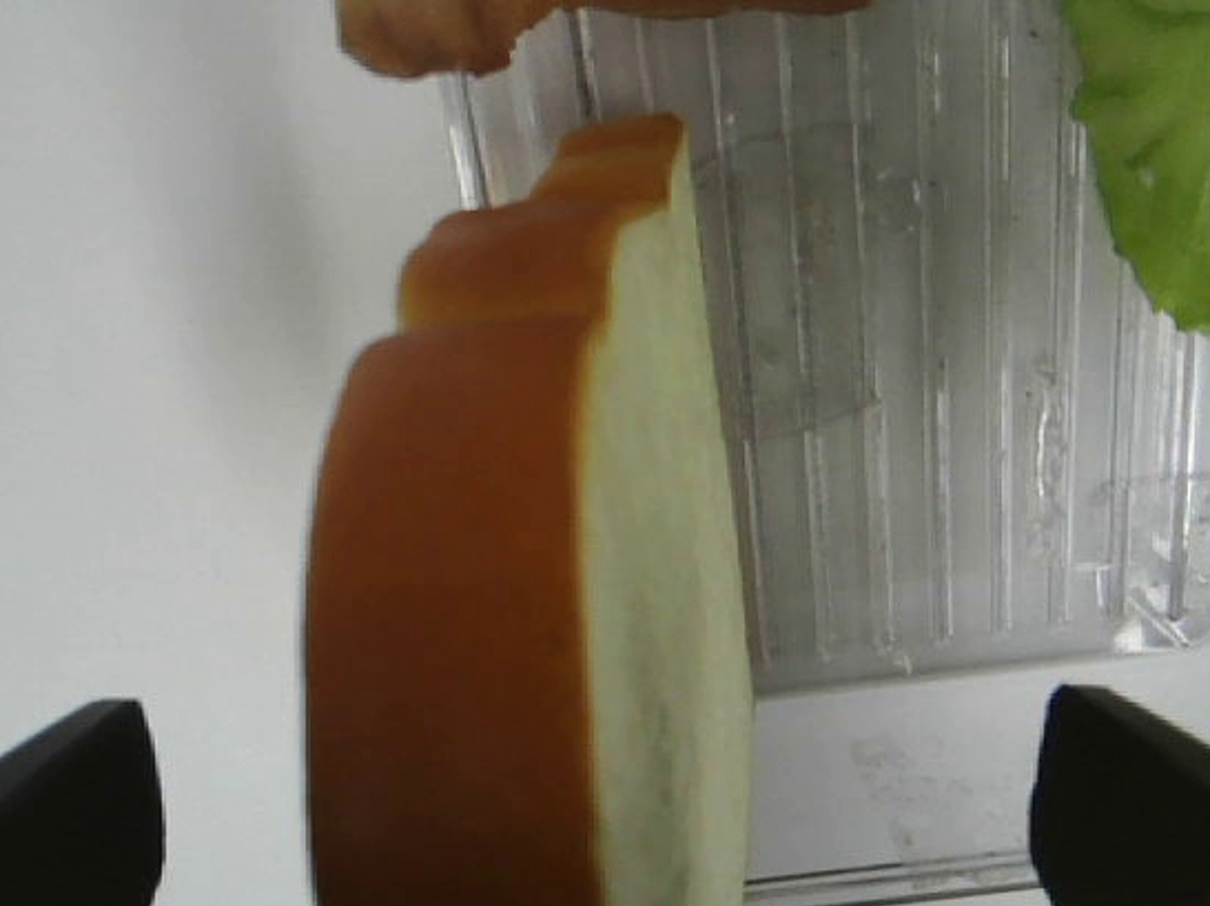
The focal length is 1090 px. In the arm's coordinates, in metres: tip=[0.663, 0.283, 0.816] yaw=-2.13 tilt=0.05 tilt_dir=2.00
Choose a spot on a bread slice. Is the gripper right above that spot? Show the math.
Bread slice: at (528, 687)
Spot straight below the gripper: (601, 469)
Gap right in the image: about -0.005 m
Gap up in the image: about 0.038 m (measured parallel to the ground, though from here the point appears below the landing spot)
Image right, in the arm's axes = (cos(yaw), sin(yaw)) = (cos(-2.13), sin(-2.13)) = (-0.531, -0.848)
Image up, in the arm's axes = (-sin(yaw), cos(yaw)) = (0.848, -0.531)
Move = gap right * image right + gap up * image up = -0.005 * (-0.531, -0.848) + 0.038 * (0.848, -0.531) = (0.035, -0.016) m
Goal = tip + move = (0.663, 0.283) + (0.035, -0.016) = (0.698, 0.267) m
Distance to move = sqrt(0.035^2 + (-0.016)^2) = 0.038 m
Lined up (within 0.02 m)? 0.038 >= 0.02, so no
